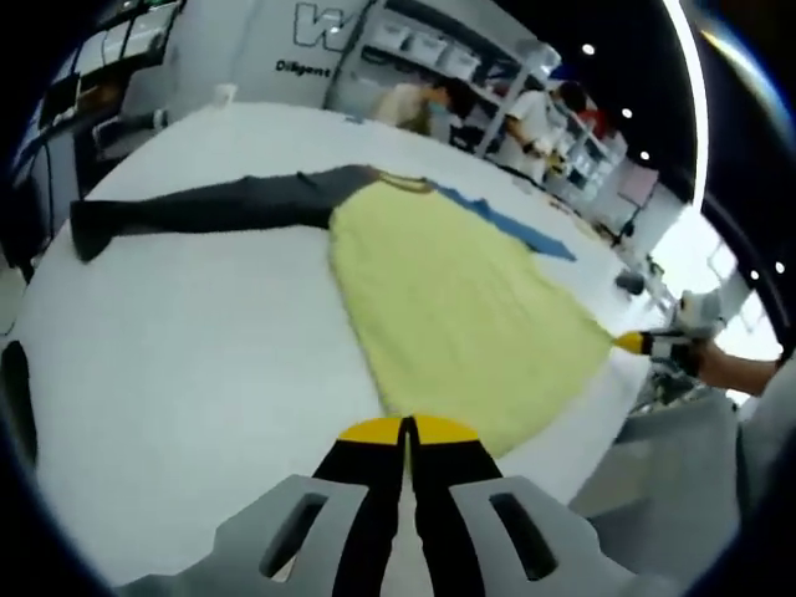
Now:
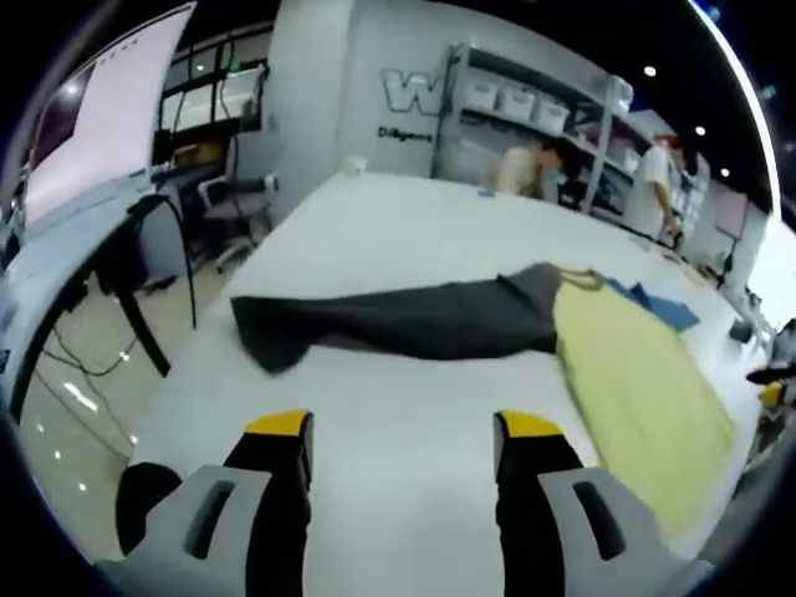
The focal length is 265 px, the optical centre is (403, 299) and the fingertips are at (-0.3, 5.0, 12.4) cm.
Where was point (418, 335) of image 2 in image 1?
[196, 215]
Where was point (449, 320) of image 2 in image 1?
[226, 201]
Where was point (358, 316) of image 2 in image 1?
[154, 204]
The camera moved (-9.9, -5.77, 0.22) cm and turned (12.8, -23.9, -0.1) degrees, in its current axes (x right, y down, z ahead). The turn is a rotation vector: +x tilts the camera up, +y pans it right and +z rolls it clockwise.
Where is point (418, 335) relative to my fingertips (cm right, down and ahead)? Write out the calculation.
In image 1: (196, 215)
Lens distortion: too large to triangulate
Depth by eye ~ 23.4 cm
Right of the camera = (x - centre x) * depth / focal length = (418 - 403) * 23.4 / 265 = 1.3 cm
Down from the camera = (y - centre y) * depth / focal length = (335 - 299) * 23.4 / 265 = 3.2 cm
Offset = (right, down, depth) - fingertips = (1.3, 3.2, 23.4) - (-0.3, 5.0, 12.4) = (1.6, -1.8, 11.0) cm
Between the fingers? no
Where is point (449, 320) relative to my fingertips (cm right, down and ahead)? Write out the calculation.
In image 1: (226, 201)
Lens distortion: too large to triangulate
Depth by eye ~ 24.8 cm
Right of the camera = (x - centre x) * depth / focal length = (449 - 403) * 24.8 / 265 = 4.3 cm
Down from the camera = (y - centre y) * depth / focal length = (320 - 299) * 24.8 / 265 = 2.0 cm
Offset = (right, down, depth) - fingertips = (4.3, 2.0, 24.8) - (-0.3, 5.0, 12.4) = (4.6, -3.0, 12.4) cm
Between the fingers? no
